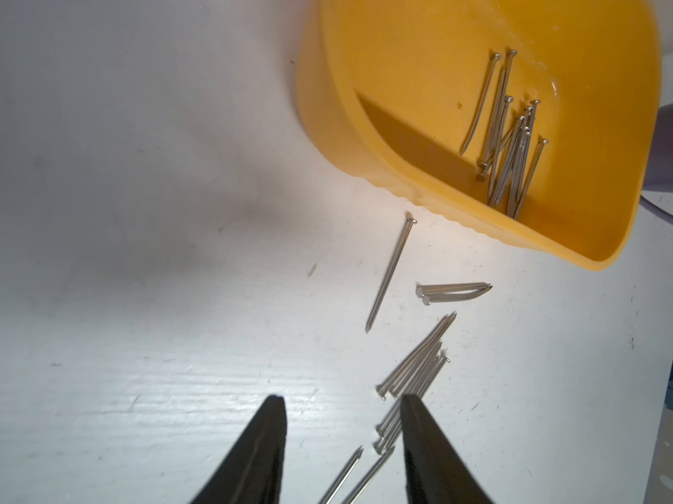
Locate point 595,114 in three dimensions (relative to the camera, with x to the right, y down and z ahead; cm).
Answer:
(19.6, -9.7, 20.4)

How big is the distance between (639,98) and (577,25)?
65 millimetres

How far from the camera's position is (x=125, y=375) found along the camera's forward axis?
0.13m

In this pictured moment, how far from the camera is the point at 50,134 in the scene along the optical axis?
10.9 centimetres

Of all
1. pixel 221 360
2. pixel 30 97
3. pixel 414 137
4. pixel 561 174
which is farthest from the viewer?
pixel 561 174

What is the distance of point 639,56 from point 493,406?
26.6 cm

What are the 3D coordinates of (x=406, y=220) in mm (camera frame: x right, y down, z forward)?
(46, -19, 184)

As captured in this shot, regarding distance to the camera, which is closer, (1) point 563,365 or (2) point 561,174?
(2) point 561,174

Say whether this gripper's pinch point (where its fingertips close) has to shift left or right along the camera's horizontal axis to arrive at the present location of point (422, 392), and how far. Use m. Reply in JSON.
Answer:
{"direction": "right", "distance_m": 0.059}

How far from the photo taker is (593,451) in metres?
0.35

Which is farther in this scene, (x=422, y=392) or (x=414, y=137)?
(x=422, y=392)

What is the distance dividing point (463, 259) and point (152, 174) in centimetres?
20.0

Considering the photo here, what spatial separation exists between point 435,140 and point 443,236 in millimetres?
62

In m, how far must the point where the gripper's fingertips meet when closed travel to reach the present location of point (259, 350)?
0.07

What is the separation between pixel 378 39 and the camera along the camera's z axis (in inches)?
6.24

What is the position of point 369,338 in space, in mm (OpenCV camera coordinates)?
(22, 52, 182)

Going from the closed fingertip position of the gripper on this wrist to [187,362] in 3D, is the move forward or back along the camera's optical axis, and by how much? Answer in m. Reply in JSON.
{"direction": "forward", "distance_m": 0.041}

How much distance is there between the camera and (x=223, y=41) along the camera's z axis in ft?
0.42

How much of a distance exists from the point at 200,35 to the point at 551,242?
0.19 metres

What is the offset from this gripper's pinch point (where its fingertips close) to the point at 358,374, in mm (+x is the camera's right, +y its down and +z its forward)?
(10, 24, 85)

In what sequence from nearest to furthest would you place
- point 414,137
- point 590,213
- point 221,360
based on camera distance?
1. point 221,360
2. point 414,137
3. point 590,213

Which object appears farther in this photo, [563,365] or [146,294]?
[563,365]

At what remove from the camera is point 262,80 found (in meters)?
0.14

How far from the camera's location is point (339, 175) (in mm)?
160

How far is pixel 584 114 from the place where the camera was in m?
0.21

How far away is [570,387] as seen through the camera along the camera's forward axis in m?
0.31

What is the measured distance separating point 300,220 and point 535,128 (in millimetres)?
217
